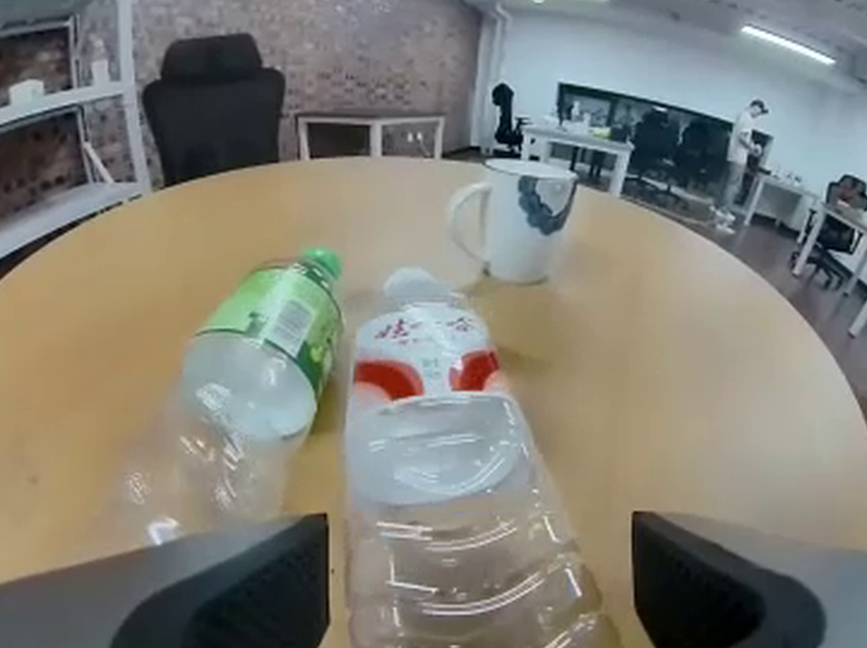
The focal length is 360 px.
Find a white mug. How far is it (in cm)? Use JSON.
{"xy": [524, 195], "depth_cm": 25.7}
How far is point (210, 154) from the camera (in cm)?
102.8
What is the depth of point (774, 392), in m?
0.228
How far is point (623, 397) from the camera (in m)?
0.210
